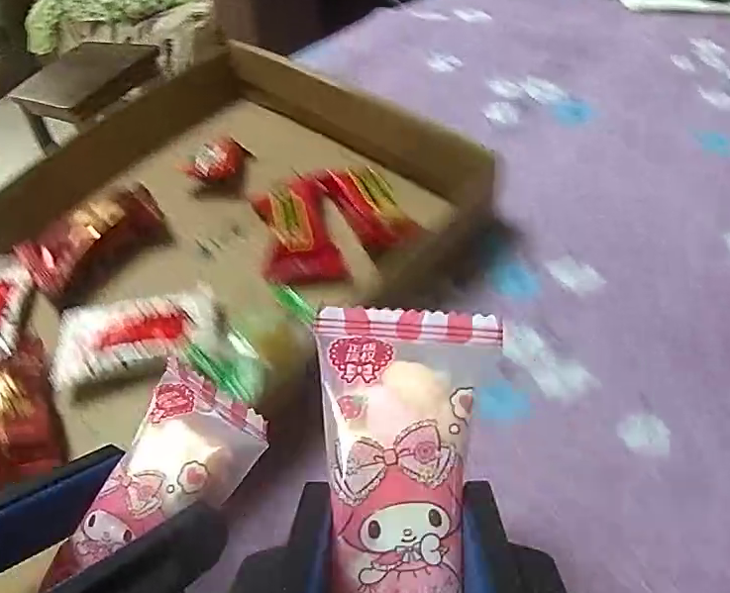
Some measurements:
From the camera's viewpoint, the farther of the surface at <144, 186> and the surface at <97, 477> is the surface at <144, 186>.
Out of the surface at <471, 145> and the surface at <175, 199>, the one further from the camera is the surface at <175, 199>.
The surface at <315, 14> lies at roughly 137 cm from the camera.
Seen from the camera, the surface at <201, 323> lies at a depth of 24 cm.
